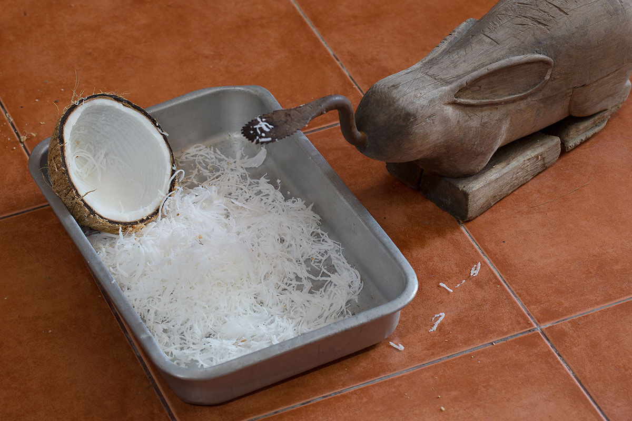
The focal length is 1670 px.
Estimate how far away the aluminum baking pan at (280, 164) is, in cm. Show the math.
Endpoints: (148, 107), (320, 366)
Actual size ≈ 26.3 cm
Apparent size = √((320 - 148)² + (366 - 107)²) = 311 px
Depth = focal length × actual size / apparent size = 1670 × 26.3 / 311 = 141.2 cm
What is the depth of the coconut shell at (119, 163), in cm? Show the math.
Endpoints: (112, 93), (112, 233)
Actual size ≈ 11.8 cm
Apparent size = 233 - 93 = 140 px
Depth = focal length × actual size / apparent size = 1670 × 11.8 / 140 = 140.8 cm
